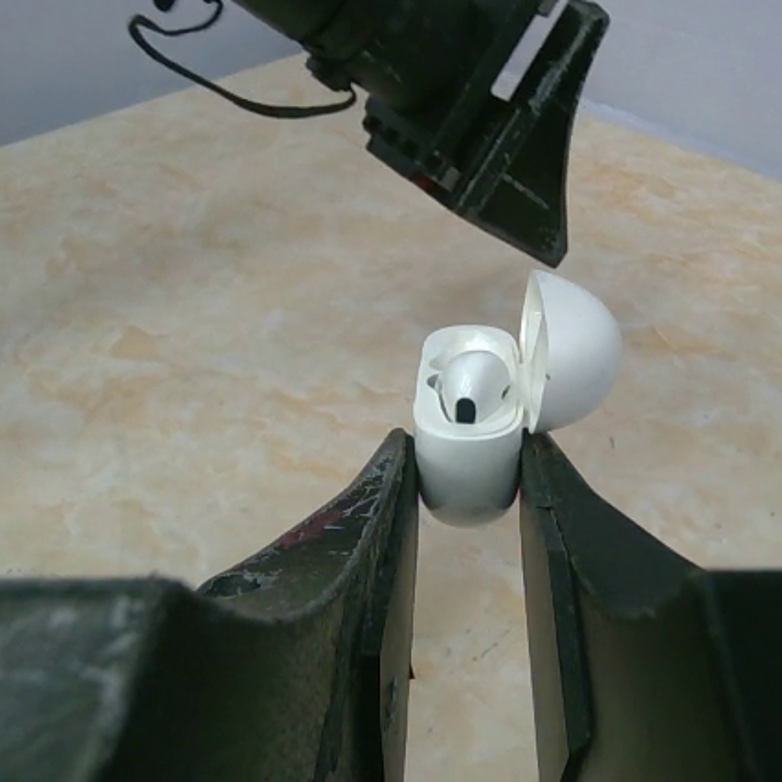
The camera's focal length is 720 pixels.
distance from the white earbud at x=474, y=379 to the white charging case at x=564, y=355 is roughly 1.7 cm
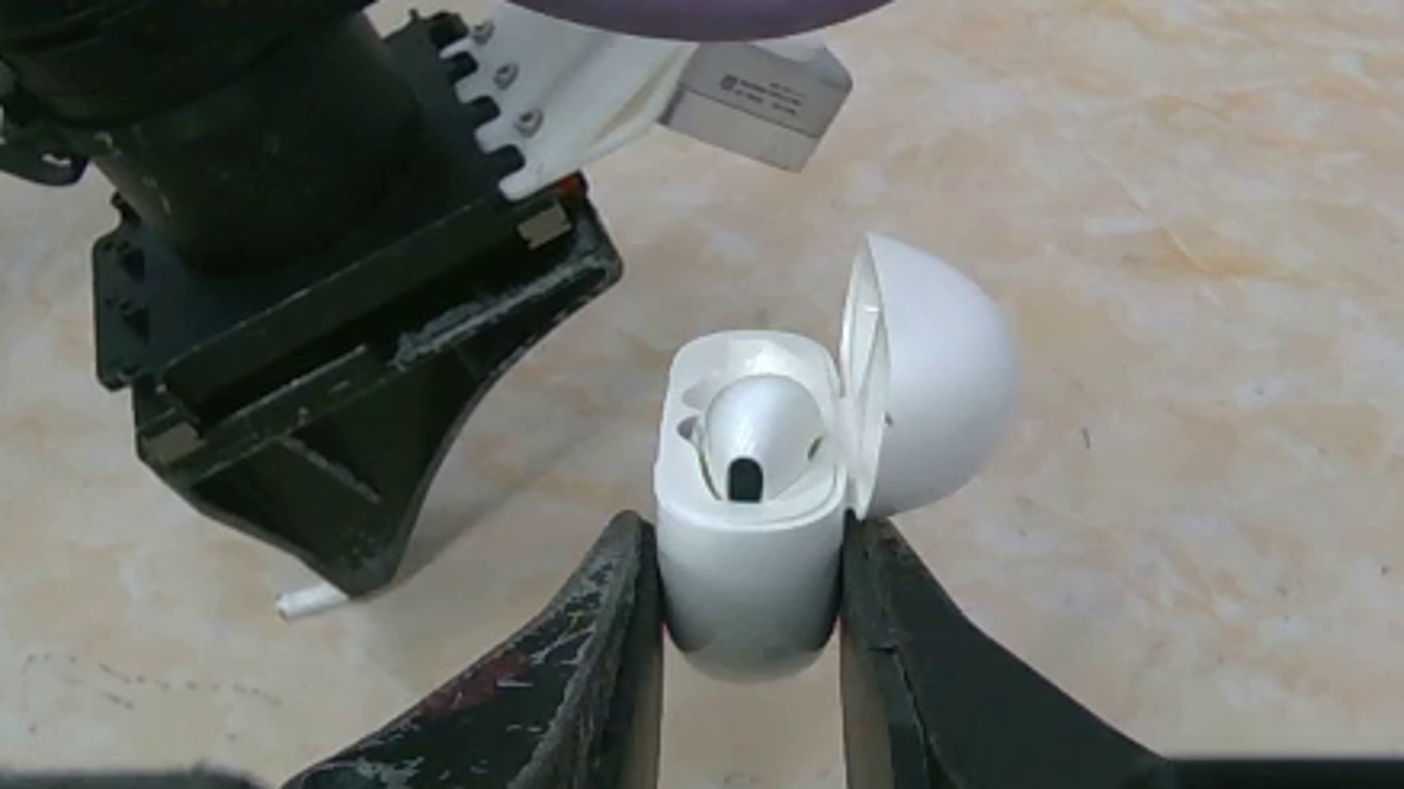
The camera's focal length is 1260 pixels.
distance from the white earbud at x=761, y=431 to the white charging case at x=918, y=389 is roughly 1.7 cm
